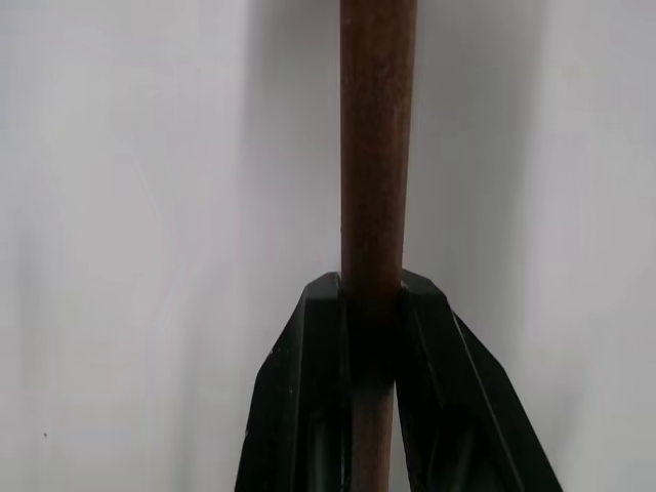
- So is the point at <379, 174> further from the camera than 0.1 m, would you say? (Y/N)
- N.
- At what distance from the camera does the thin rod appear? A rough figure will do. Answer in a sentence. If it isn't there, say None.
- It's roughly 0.07 m from the lens.
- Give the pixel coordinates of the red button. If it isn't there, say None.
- None
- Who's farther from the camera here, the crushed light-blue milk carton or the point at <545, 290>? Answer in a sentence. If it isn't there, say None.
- None
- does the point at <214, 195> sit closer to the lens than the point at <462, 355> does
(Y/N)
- N.
